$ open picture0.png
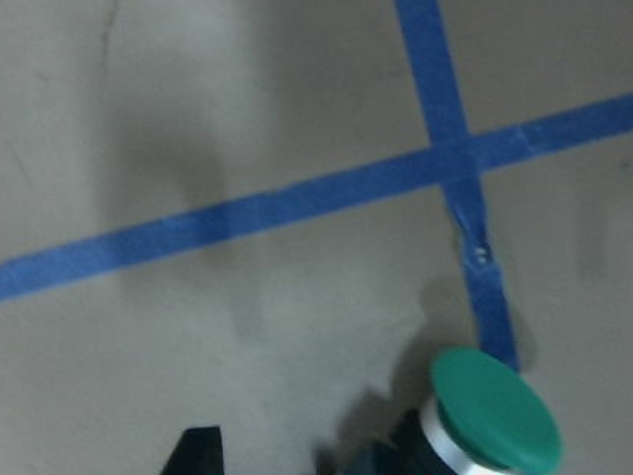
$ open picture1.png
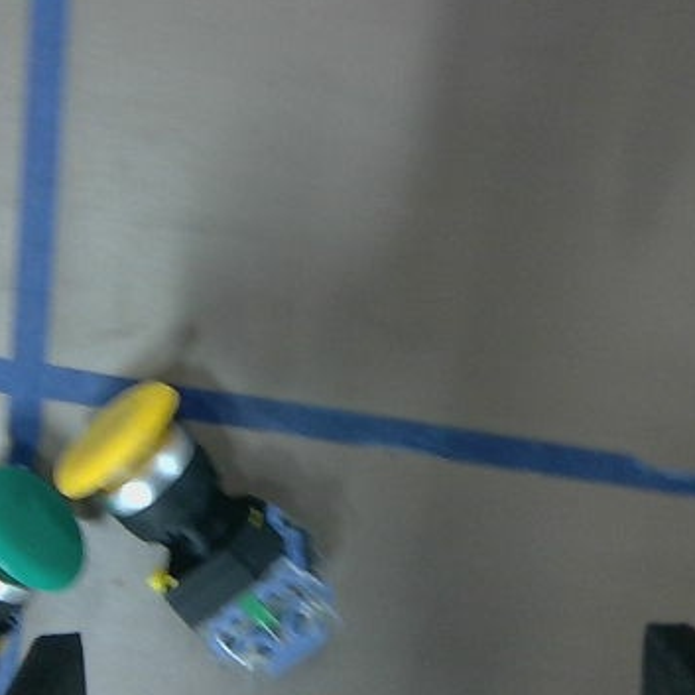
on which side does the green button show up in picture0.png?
right
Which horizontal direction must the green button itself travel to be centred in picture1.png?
right
